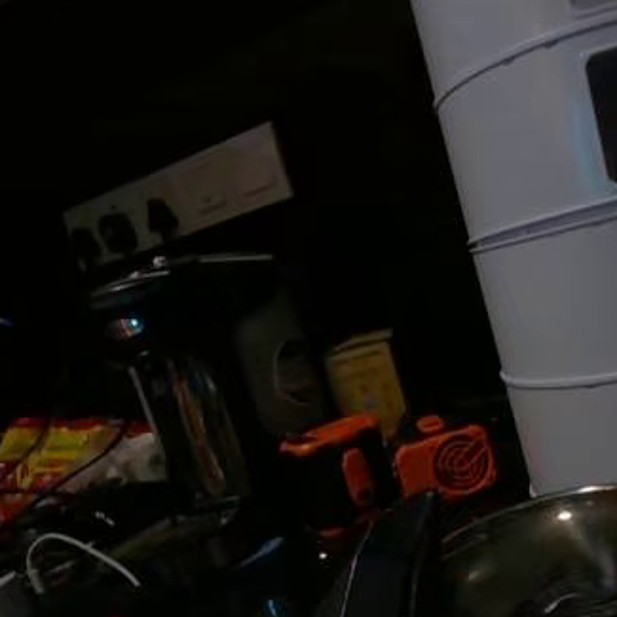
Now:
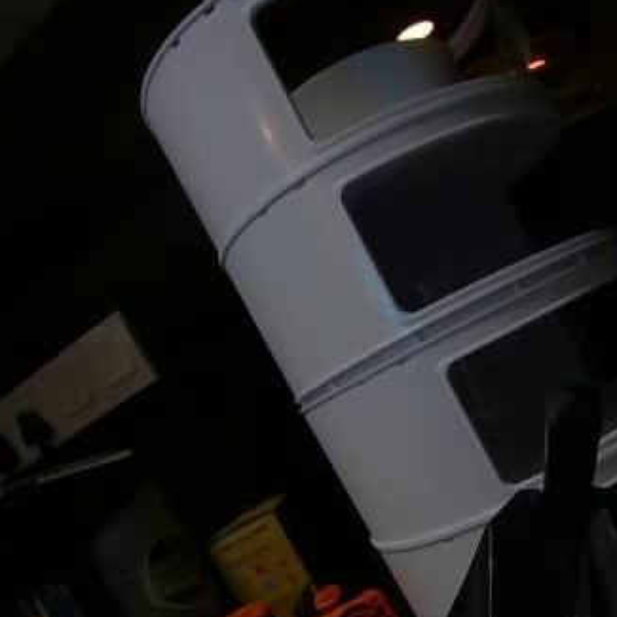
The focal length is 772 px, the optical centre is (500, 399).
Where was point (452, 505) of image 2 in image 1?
[603, 359]
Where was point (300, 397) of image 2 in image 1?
[479, 238]
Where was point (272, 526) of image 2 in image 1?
[383, 353]
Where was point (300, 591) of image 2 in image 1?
[398, 416]
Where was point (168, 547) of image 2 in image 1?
[292, 349]
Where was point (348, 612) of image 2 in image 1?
[451, 439]
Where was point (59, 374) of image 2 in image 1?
[199, 171]
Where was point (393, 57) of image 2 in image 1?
out of view
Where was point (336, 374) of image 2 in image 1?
[530, 224]
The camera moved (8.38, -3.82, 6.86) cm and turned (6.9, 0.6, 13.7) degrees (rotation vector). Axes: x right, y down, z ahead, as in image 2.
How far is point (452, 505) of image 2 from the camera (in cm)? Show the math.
Same point in image 1: (603, 359)
Lens distortion: small
With the camera's turn undone = (603, 359) rotated by (-6.9, -0.6, -13.7) degrees = (593, 429)
Shift in x = 593 − 452 = 141 px
Pixels from centre = 593 − 500 = 93 px
Depth = (focal length × move right − pixels from centre × move ahead) / shift = (772 × 8.38 − 93 × 6.86) / 141 = (6469.36 − 637.98) / 141 = 5831.38 / 141 = 41.4 cm
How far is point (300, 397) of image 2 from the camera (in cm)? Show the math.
Same point in image 1: (479, 238)
Lens distortion: small
With the camera's turn undone = (479, 238) rotated by (-6.9, -0.6, -13.7) degrees = (445, 342)
Shift in x = 445 − 300 = 145 px
Pixels from centre = 445 − 500 = -55 px
Depth = (focal length × move right − pixels from centre × move ahead) / shift = (772 × 8.38 − (-55) × 6.86) / 145 = (6469.36 − (-377.3)) / 145 = 6846.66 / 145 = 47.2 cm
